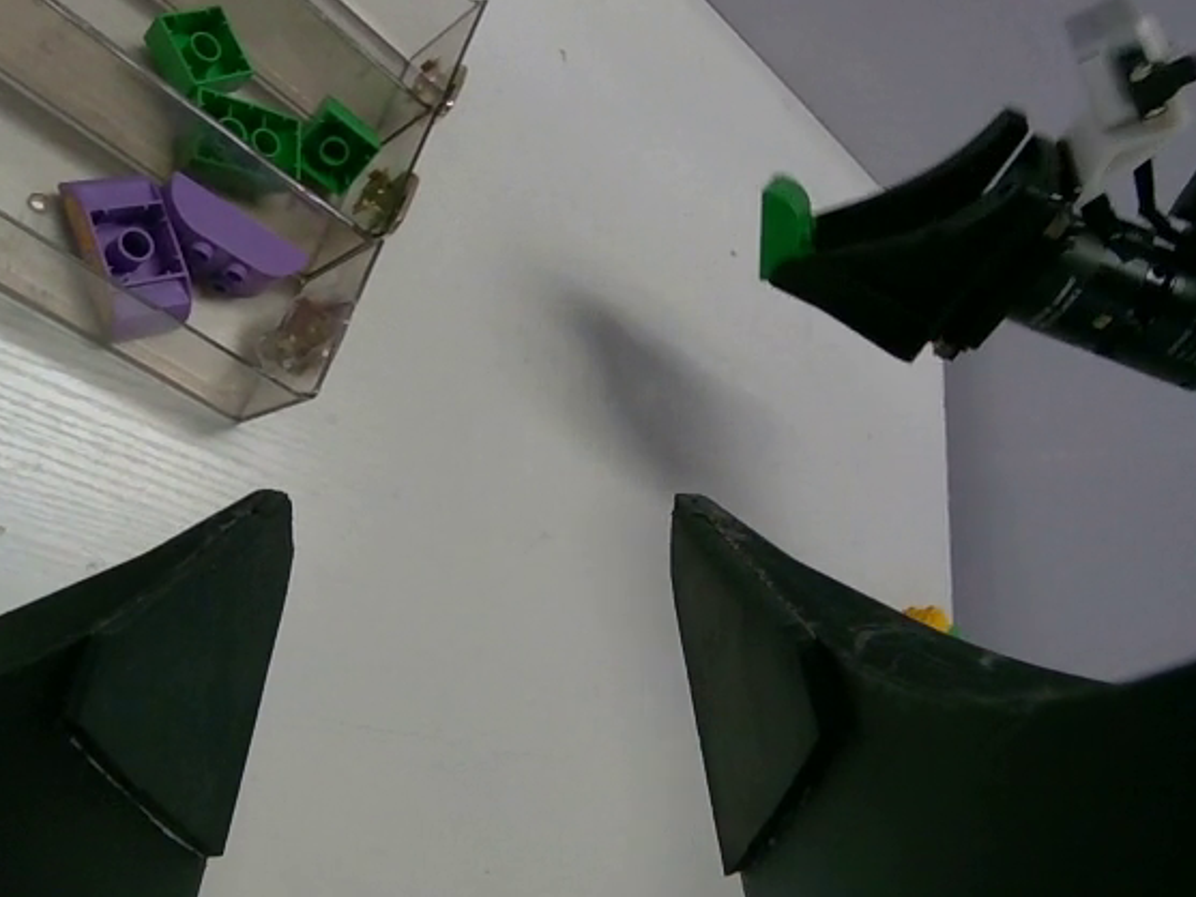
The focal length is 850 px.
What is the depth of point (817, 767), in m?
0.078
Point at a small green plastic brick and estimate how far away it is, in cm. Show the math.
Pixel: (789, 219)
Edges: (786, 177), (786, 260)
Apparent span = 260 - 177 = 83 px
True span: about 4.3 cm
Depth = focal length * true span / apparent span = 850 * 4.3 / 83 = 44.0 cm
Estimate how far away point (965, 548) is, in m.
0.882
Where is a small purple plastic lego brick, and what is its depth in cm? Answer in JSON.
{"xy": [117, 215], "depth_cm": 33.0}
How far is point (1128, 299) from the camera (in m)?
0.384
